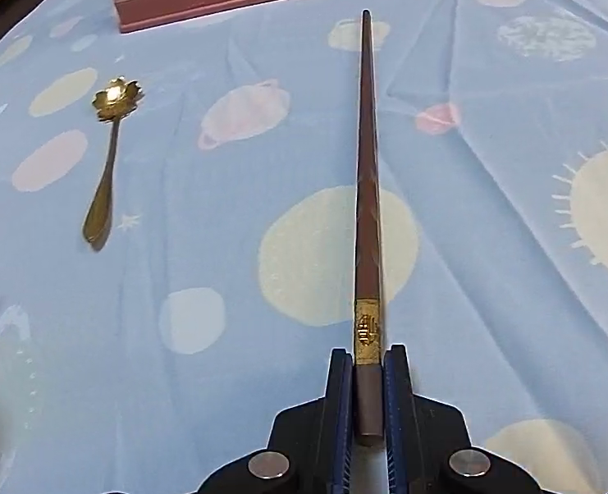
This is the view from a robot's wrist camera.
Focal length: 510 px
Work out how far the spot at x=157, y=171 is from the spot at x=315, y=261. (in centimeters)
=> 9.1 cm
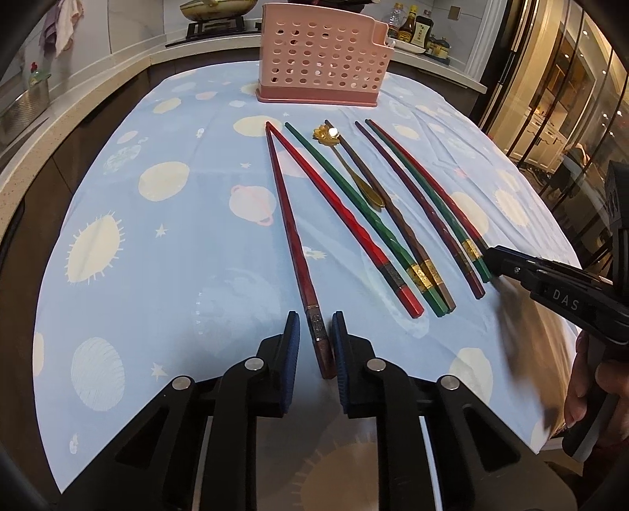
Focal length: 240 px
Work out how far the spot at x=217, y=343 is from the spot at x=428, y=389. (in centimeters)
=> 10.0 cm
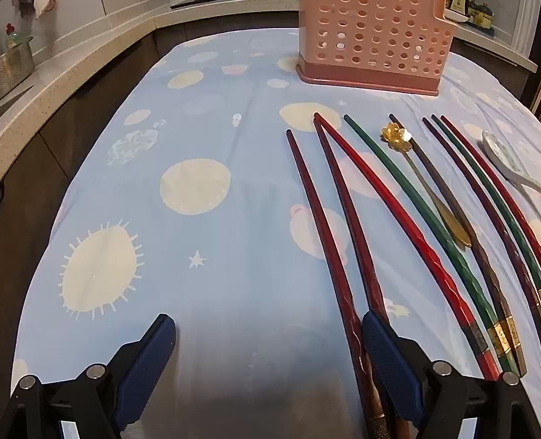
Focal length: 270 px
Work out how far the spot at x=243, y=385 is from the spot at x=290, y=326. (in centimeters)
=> 3.5 cm
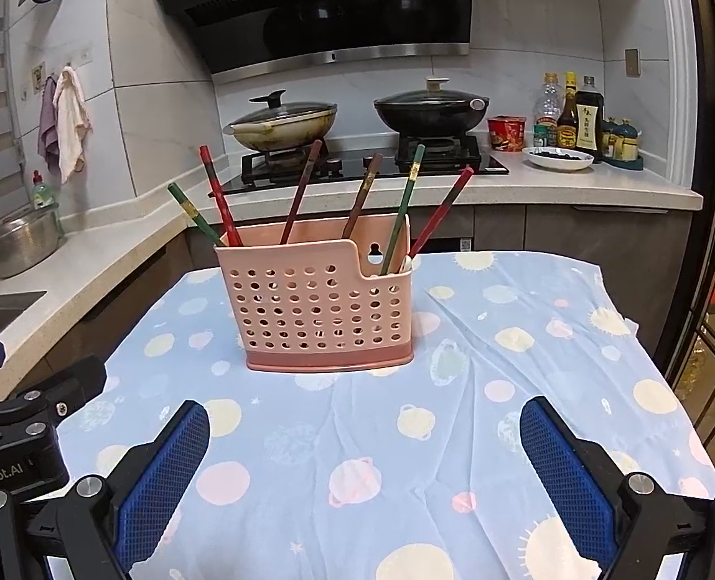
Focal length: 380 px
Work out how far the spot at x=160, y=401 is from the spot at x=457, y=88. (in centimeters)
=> 125.4 cm
